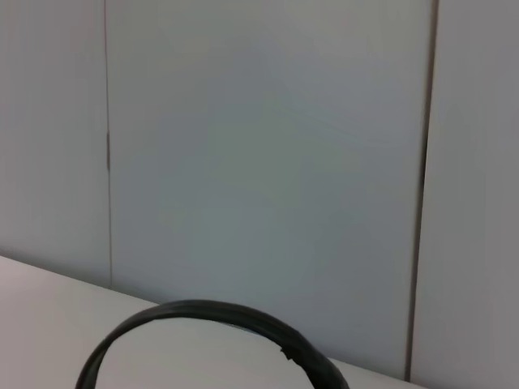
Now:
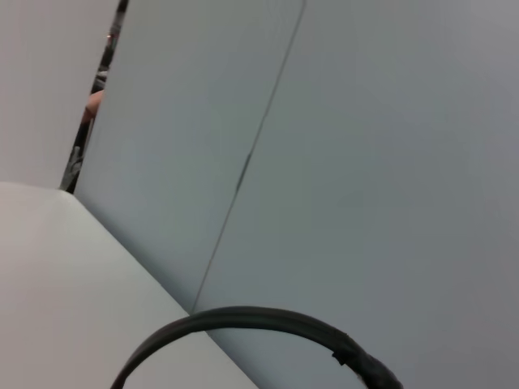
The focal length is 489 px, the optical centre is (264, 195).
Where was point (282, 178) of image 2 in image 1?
[143, 143]
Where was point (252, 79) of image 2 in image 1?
[84, 70]
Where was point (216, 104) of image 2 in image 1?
[60, 103]
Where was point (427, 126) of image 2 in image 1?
[233, 56]
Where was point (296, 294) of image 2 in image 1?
[190, 229]
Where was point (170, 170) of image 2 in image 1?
[42, 179]
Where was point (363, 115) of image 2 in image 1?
[185, 65]
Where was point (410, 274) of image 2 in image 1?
[263, 171]
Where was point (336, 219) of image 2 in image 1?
[197, 156]
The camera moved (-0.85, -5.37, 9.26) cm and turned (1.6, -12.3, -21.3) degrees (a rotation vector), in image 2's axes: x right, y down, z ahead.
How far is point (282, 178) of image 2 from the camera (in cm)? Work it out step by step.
In image 1: (143, 143)
Lens distortion: small
Corrected for the turn = (143, 143) rotated by (-1.6, 12.3, 21.3) degrees = (272, 137)
Disparity in y = 137 - 178 = -41 px
Pixels from centre = 137 - 195 = -58 px
Depth = (focal length * move down - pixels from centre * move ahead) / disparity = (489 * (-5.37) - (-58) * 9.26) / (-41) = (-2625.93 - (-537.08)) / (-41) = -2088.85 / (-41) = 50.9 cm
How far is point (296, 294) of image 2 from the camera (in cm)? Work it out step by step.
In image 1: (190, 229)
Lens distortion: small
Corrected for the turn = (190, 229) rotated by (-1.6, 12.3, 21.3) degrees = (283, 232)
Disparity in y = 232 - 294 = -62 px
Pixels from centre = 232 - 195 = 37 px
Depth = (focal length * move down - pixels from centre * move ahead) / disparity = (489 * (-5.37) - 37 * 9.26) / (-62) = (-2625.93 - 342.62) / (-62) = -2968.55 / (-62) = 47.9 cm
